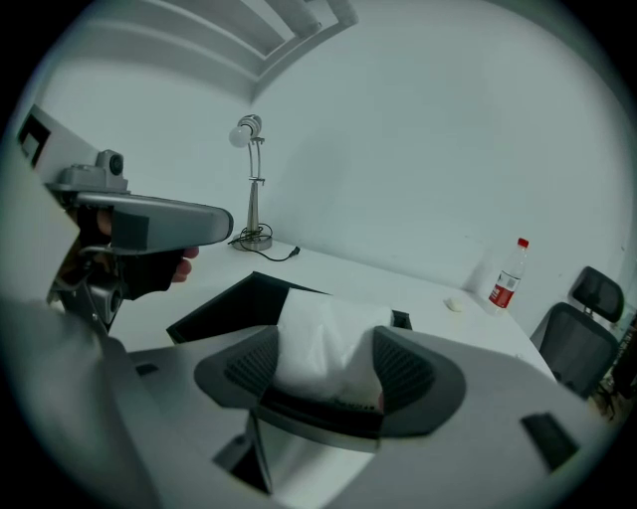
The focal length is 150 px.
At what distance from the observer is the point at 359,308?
9.8 cm

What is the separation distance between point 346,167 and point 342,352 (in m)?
0.525

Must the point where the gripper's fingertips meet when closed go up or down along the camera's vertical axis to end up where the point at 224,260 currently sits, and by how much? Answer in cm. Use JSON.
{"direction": "up", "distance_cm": 2.7}

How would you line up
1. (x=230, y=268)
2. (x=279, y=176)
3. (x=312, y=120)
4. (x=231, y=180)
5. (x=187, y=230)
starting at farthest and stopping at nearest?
1. (x=231, y=180)
2. (x=279, y=176)
3. (x=312, y=120)
4. (x=230, y=268)
5. (x=187, y=230)

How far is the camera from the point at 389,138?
0.384m

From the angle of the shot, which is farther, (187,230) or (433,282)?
(433,282)

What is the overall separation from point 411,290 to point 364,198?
0.319 metres

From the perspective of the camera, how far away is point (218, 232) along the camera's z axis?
3.55 inches

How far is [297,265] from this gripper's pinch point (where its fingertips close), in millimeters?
340

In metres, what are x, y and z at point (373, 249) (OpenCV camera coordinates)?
(0.182, -0.011, 0.498)

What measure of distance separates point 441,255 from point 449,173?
0.258 m

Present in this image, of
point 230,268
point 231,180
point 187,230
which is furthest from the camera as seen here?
point 231,180

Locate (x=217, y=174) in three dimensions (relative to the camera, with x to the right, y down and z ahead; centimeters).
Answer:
(-48.5, -36.7, 58.0)

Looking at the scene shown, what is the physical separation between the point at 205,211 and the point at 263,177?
658 millimetres

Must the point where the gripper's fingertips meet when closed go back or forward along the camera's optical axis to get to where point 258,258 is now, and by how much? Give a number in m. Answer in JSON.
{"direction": "forward", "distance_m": 0.345}

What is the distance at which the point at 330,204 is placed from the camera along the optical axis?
0.523 metres

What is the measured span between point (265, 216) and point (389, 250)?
544mm

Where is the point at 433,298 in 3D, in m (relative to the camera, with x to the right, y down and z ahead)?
(0.305, 0.126, 0.342)

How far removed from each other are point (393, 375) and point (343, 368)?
31mm

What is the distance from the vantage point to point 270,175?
1.975 feet

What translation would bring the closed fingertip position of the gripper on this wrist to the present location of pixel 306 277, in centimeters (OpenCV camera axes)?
(-3.1, 1.3, 27.8)

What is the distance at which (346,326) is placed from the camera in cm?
9.2

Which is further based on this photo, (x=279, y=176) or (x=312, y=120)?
(x=279, y=176)

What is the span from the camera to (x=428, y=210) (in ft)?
1.294

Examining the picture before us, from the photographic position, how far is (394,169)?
0.406 m

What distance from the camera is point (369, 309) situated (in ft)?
0.324
